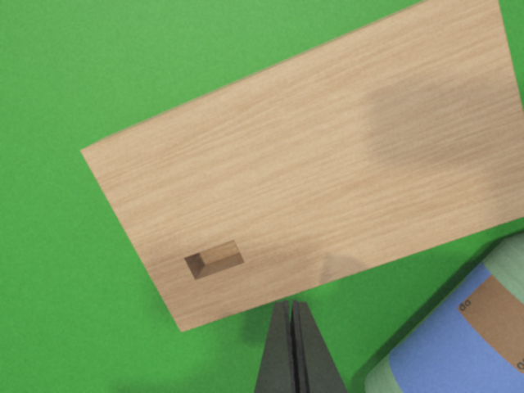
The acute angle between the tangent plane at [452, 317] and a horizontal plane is 83°.
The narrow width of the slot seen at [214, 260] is 10 mm.
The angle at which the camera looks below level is 71°.
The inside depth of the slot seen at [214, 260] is 11 mm.
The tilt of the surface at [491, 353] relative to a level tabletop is 41°.
